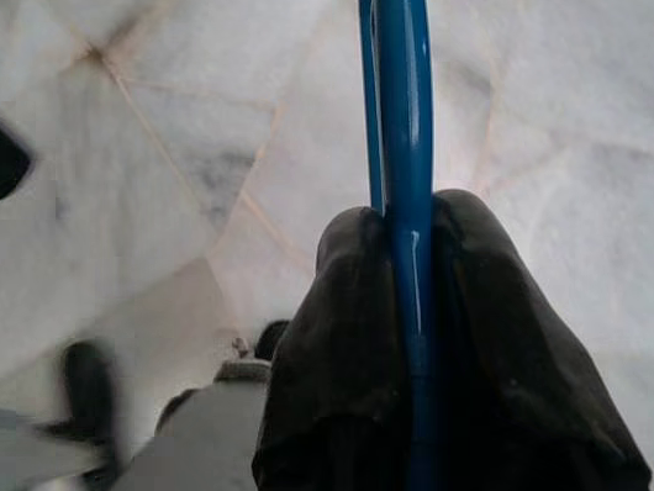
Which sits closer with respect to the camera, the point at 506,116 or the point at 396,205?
the point at 396,205

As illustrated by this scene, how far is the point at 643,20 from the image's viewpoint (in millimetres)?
683

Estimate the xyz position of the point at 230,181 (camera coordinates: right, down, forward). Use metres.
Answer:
(-0.130, -0.084, 0.664)

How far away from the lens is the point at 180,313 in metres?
0.655

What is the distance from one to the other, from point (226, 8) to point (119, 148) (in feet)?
0.797

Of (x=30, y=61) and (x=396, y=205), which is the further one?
(x=30, y=61)

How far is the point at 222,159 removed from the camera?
2.183ft

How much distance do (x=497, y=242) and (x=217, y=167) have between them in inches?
24.55

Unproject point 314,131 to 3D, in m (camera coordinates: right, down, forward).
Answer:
(-0.018, -0.153, 0.668)

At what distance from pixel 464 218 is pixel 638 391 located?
73.1cm

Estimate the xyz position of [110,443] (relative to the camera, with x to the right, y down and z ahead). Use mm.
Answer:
(-272, 249, 629)

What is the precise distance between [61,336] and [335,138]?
445 mm

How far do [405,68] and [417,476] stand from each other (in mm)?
59

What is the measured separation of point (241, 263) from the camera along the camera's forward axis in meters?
0.658

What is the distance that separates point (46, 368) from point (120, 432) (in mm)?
129

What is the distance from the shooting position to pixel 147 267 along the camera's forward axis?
25.93 inches

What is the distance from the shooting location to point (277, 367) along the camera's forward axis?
0.062m

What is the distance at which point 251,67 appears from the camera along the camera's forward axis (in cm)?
67.3

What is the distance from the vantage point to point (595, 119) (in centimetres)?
67.2

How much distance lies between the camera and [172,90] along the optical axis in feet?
2.201

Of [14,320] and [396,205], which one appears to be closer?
[396,205]
